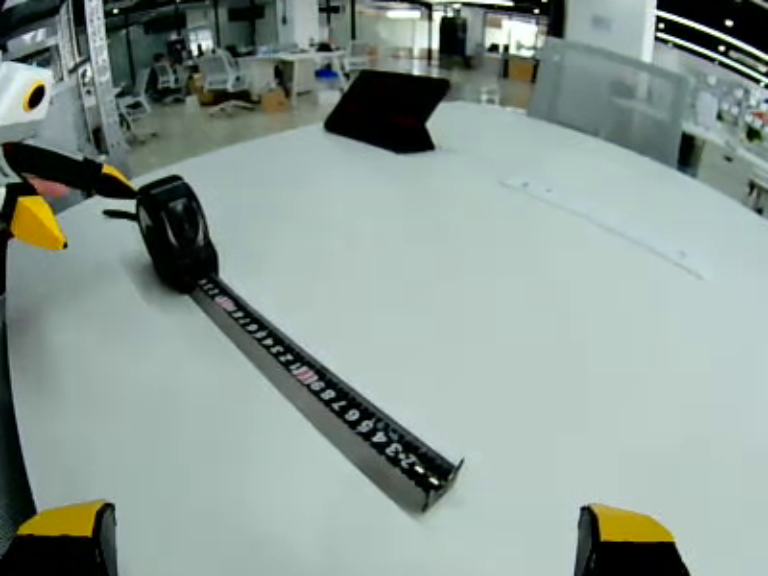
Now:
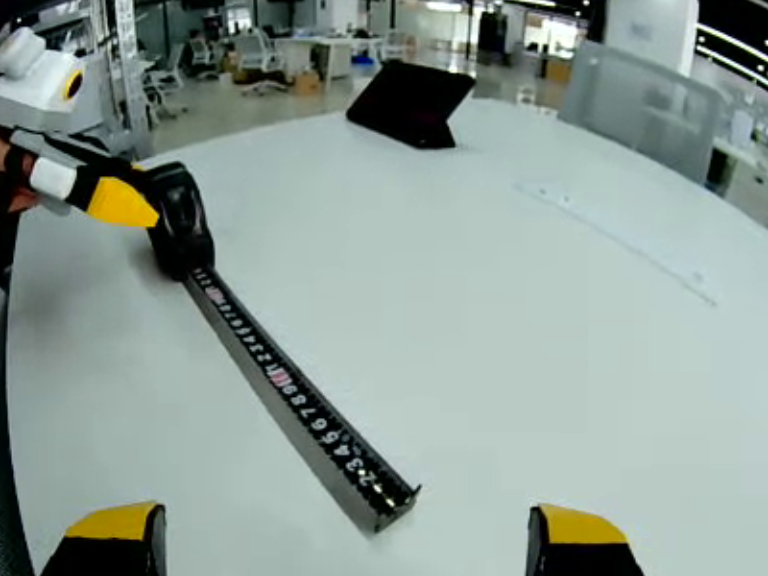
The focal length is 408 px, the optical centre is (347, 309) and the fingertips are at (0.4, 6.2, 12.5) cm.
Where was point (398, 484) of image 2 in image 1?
[439, 463]
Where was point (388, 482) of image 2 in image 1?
[429, 461]
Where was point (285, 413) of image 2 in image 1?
[315, 408]
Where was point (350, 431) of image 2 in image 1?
[384, 418]
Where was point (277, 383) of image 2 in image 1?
[303, 380]
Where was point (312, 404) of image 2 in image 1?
[341, 397]
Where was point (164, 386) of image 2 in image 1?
[184, 395]
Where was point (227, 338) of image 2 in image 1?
[244, 343]
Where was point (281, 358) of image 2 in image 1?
[303, 356]
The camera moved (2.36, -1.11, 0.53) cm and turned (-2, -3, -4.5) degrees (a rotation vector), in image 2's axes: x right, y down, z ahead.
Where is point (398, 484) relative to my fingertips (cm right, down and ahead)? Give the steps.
Same point in image 1: (439, 463)
Lens distortion: small
Without the rotation = (439, 463) rotated by (2, 3, 4.5) degrees = (448, 456)
Shift in x = 448 - 398 = 50 px
Pixels from centre = 448 - 347 = 101 px
Depth = (focal length · move right - pixels from centre · move ahead) / shift = (408 · 2.36 - 101 · 0.53) / 50 = (962.88 - 53.53) / 50 = 909.35 / 50 = 18.2 cm
Right of the camera ≈ 2.4 cm
Down from the camera ≈ 8.4 cm
From the fingertips = (right, down, depth) - fingertips = (2.4, 8.4, 18.2) - (0.4, 6.2, 12.5) = (2.0, 2.2, 5.7) cm
Between the fingers? no
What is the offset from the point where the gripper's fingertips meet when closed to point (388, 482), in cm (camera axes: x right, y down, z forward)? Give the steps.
Same point in image 1: (429, 461)
Lens distortion: small
Without the rotation = (429, 461) rotated by (2, 3, 4.5) degrees = (439, 453)
Shift in x = 439 - 388 = 51 px
Pixels from centre = 439 - 347 = 92 px
Depth = (focal length · move right - pixels from centre · move ahead) / shift = (408 · 2.36 - 92 · 0.53) / 51 = (962.88 - 48.76) / 51 = 914.12 / 51 = 17.9 cm
Right of the camera ≈ 1.9 cm
Down from the camera ≈ 8.1 cm
From the fingertips = (right, down, depth) - fingertips = (1.9, 8.1, 17.9) - (0.4, 6.2, 12.5) = (1.5, 1.9, 5.4) cm
Between the fingers? no
